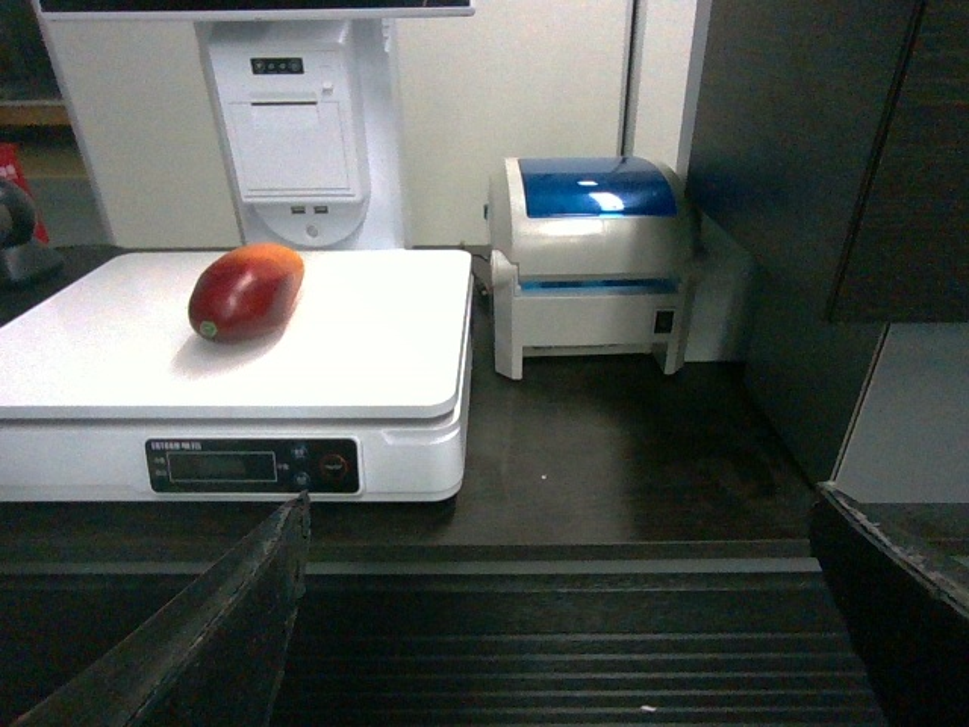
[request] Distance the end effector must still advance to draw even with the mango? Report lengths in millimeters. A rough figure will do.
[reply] 292 mm
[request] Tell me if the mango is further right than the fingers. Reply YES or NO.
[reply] NO
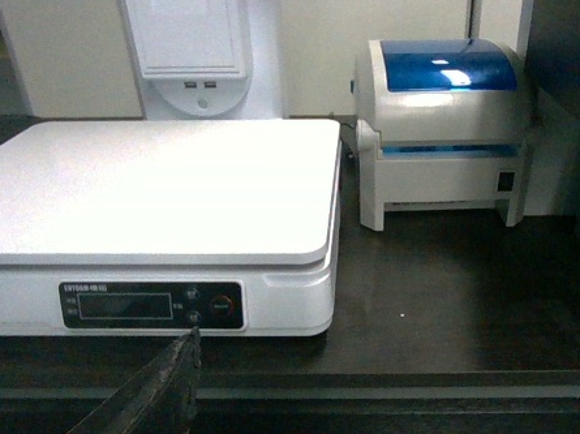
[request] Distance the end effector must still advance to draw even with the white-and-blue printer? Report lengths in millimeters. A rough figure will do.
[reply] 400 mm
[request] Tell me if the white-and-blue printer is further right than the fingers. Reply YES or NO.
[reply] YES
